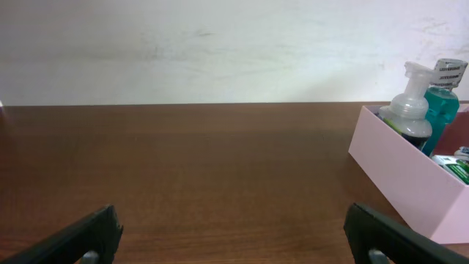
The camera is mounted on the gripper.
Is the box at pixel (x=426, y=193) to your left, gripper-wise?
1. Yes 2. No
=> 2
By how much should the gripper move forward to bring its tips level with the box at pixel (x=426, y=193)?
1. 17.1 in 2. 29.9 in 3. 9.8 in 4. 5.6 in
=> 4
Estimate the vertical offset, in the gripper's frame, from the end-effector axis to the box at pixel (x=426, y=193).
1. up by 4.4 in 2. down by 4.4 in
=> 2
